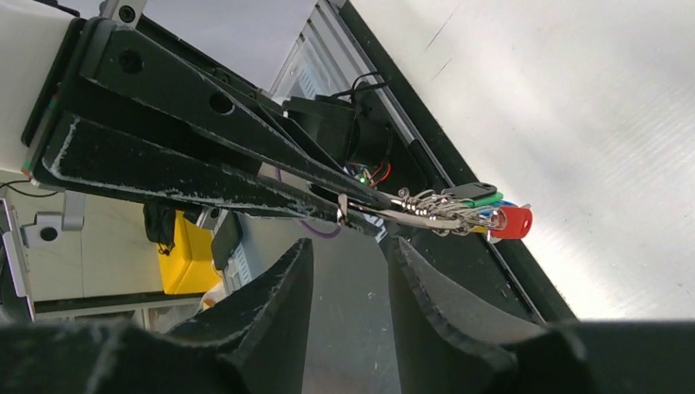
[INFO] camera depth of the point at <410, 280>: 3.9 inches
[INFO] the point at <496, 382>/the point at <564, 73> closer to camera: the point at <496, 382>
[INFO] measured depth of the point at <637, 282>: 12.3 inches
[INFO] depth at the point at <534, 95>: 15.2 inches
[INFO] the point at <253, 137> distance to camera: 6.3 inches
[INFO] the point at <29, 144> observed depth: 5.6 inches
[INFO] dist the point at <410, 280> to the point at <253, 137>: 3.6 inches
